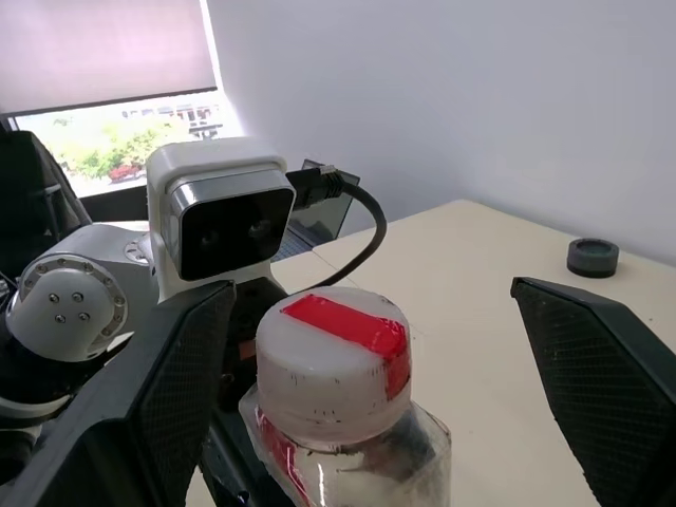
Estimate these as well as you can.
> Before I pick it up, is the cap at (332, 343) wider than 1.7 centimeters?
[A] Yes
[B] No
A
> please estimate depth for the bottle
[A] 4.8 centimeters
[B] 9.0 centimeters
B
